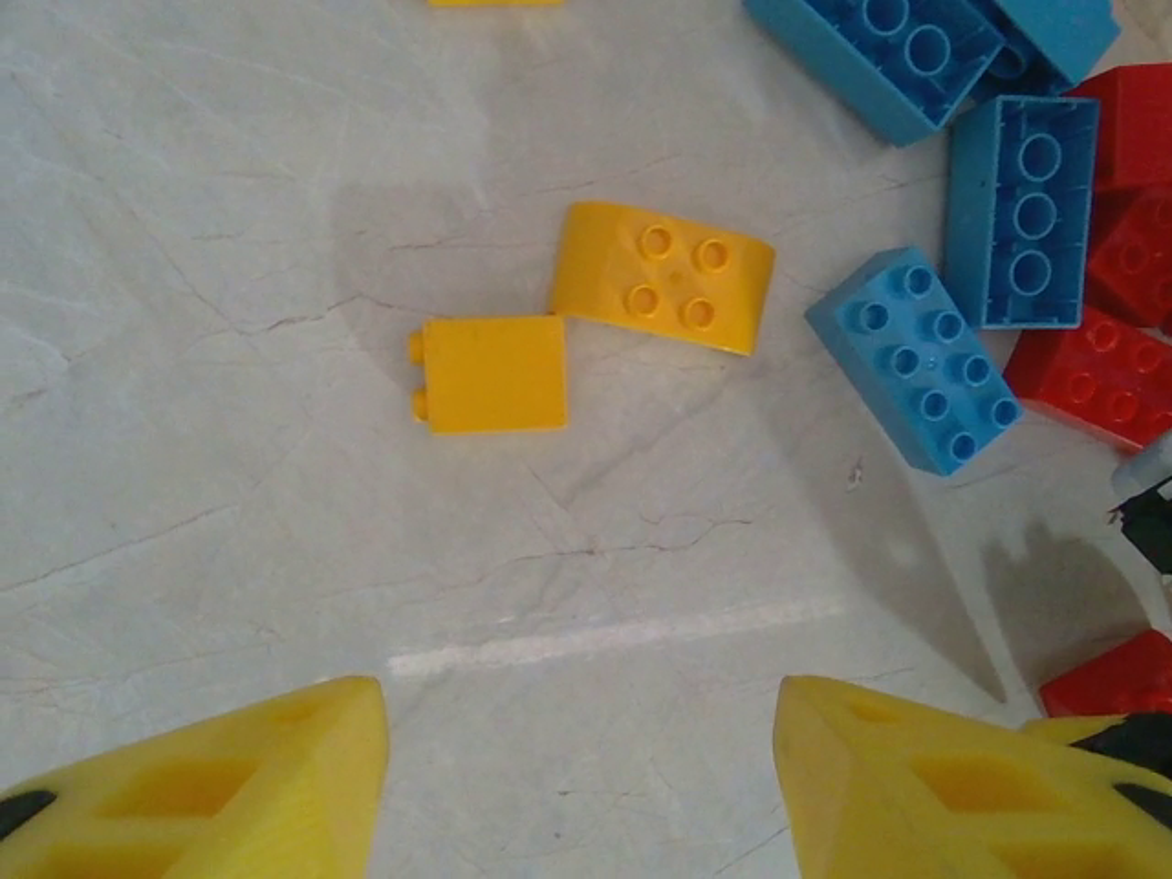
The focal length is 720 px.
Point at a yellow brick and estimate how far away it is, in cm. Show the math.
Position in the image: (495, 370)
Edge pixels: (426, 377), (565, 371)
Apparent size = sqrt((565 - 426)**2 + (377 - 371)**2) = 139 px
True size ~ 3.8 cm
Distance = focal length * true size / apparent size = 720 * 3.8 / 139 = 19.7 cm
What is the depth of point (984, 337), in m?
0.23
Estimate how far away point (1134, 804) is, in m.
0.06
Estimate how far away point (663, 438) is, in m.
0.22
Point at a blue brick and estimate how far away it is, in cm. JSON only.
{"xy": [922, 370], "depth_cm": 20.9}
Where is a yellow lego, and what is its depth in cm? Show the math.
Position in the image: (636, 270)
Edge pixels: (560, 253), (764, 297)
Apparent size = sqrt((764 - 560)**2 + (297 - 253)**2) = 209 px
True size ~ 6.0 cm
Distance = focal length * true size / apparent size = 720 * 6.0 / 209 = 20.7 cm
